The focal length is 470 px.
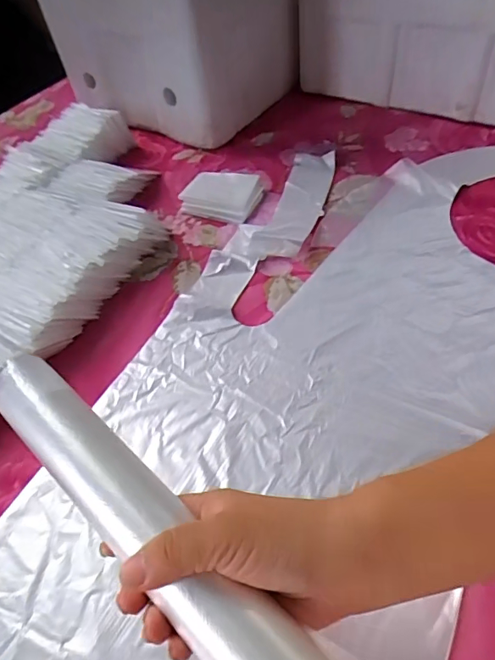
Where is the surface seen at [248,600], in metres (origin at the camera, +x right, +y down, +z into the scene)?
(0.001, 0.120, 0.210)

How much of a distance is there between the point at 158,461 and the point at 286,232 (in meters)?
0.275

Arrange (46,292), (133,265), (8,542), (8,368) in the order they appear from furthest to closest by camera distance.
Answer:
(133,265), (46,292), (8,542), (8,368)

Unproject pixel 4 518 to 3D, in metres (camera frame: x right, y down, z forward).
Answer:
(-0.179, 0.139, 0.348)

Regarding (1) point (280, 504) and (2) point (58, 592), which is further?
(2) point (58, 592)

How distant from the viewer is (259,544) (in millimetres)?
208

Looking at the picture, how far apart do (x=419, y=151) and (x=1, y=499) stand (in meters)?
0.603

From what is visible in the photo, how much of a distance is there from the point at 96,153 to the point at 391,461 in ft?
1.692

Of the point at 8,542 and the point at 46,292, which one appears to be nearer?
the point at 8,542

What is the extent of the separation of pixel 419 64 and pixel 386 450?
51.1 cm

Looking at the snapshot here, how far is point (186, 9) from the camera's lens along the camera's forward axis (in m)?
0.535

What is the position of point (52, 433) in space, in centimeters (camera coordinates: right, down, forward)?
(-11.1, 5.9, 27.0)

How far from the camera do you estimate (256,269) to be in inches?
19.58

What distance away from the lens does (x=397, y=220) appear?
0.523 metres

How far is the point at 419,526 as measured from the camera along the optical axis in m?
0.224

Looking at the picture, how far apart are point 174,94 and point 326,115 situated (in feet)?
0.747

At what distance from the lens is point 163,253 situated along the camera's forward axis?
0.527 m

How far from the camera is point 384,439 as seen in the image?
363 millimetres

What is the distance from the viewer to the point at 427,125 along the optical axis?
0.646 meters

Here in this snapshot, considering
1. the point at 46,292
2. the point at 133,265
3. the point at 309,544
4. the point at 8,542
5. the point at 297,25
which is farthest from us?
the point at 297,25

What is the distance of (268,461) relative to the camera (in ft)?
1.185

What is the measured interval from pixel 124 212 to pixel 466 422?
0.379 metres

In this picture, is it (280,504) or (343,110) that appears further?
(343,110)
